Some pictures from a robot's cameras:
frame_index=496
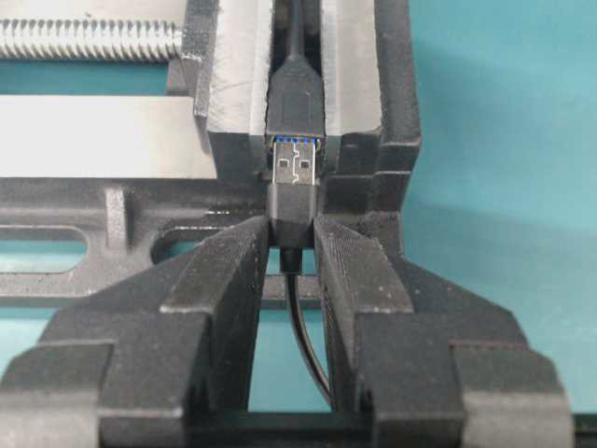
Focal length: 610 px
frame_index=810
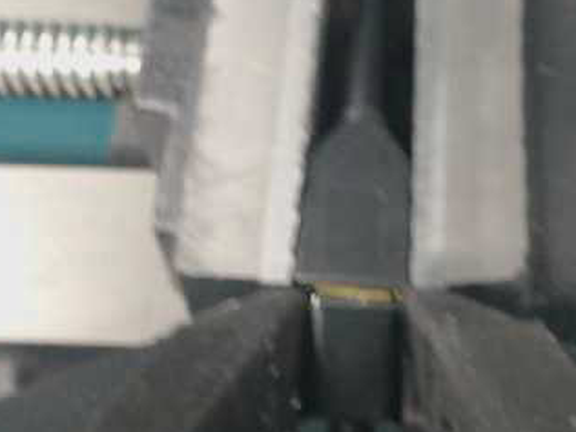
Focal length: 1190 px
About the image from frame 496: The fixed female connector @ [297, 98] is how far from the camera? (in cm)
18.5cm
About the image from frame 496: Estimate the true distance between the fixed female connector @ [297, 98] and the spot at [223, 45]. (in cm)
3.2cm
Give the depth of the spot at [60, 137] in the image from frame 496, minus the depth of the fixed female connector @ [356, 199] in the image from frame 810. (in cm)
3.0cm
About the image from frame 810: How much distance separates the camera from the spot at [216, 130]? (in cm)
18.9cm
